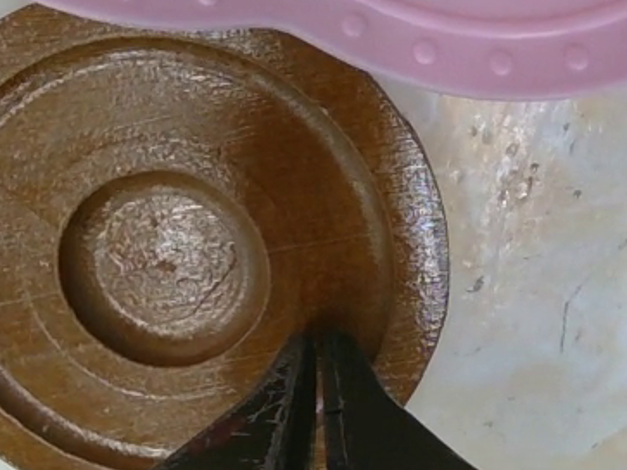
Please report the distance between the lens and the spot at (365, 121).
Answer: 145 millimetres
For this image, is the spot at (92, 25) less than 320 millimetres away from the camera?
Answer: Yes
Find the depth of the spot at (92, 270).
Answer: 156 millimetres
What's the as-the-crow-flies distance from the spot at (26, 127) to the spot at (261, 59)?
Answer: 48 millimetres
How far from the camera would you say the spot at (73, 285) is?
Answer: 156 millimetres
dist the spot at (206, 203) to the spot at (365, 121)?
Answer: 36 millimetres
